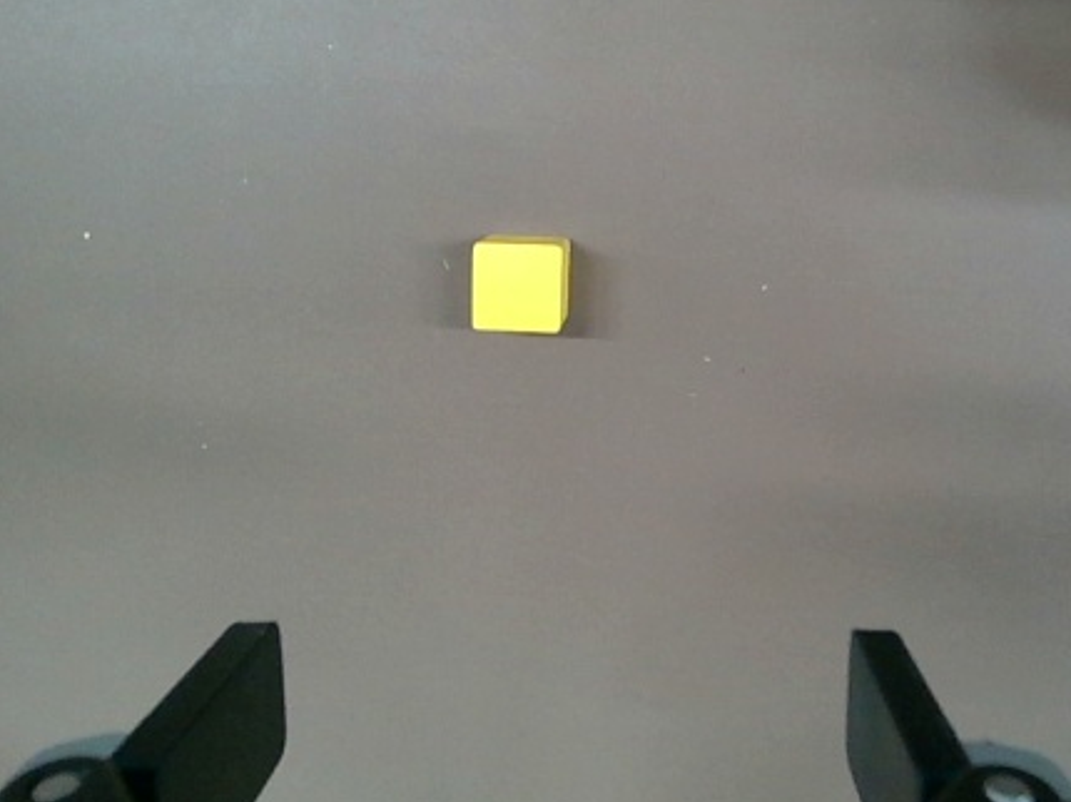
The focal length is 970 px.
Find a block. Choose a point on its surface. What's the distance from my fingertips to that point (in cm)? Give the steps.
Where the fingertips would meet: at (575, 653), depth ≈ 16.4 cm
Block: at (519, 287), depth ≈ 53.1 cm
Ahead = object depth − fingertip depth = 53.1 − 16.4 = 36.7 cm
Right of the fingertips ≈ -5.5 cm
Down from the fingertips ≈ -6.8 cm
Total distance = √(ahead² + right² + down²) = √(36.7² + (-5.5)² + (-6.8)²) = 37.7 cm
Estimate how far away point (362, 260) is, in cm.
58.0
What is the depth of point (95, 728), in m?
0.640
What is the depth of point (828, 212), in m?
0.571
